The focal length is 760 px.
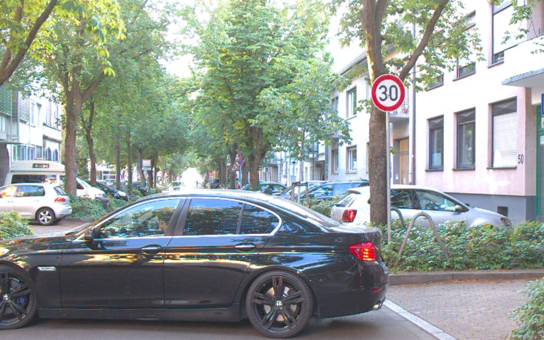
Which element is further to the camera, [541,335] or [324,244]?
[324,244]

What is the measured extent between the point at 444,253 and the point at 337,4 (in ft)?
16.3

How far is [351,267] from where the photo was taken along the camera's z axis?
24.9 ft

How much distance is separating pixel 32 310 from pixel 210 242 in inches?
82.1

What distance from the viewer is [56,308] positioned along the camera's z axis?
8003 mm

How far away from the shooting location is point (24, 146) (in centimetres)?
4927

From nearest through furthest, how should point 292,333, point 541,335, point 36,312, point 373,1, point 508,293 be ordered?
point 541,335
point 292,333
point 36,312
point 508,293
point 373,1

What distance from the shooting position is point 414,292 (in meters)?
10.9

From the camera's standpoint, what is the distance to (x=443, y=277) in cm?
1168

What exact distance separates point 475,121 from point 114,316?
19.4m

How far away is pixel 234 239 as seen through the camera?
7691 mm

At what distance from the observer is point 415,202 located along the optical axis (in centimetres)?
1530

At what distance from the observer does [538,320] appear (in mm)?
5692

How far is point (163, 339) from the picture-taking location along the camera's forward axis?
745 cm

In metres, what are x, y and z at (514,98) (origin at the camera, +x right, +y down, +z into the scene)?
(7.06, -1.99, 22.02)

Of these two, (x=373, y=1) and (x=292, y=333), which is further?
(x=373, y=1)

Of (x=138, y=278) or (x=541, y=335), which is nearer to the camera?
(x=541, y=335)

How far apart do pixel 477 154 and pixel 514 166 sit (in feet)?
9.41

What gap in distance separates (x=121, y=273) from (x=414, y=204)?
8.72m

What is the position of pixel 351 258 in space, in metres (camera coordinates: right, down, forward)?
(0.80, 0.85, 7.66)

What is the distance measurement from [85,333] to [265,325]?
1.84 metres

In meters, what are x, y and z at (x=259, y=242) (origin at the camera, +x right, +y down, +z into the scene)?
(-0.13, 0.71, 7.80)

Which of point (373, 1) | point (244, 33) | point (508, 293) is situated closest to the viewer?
point (508, 293)
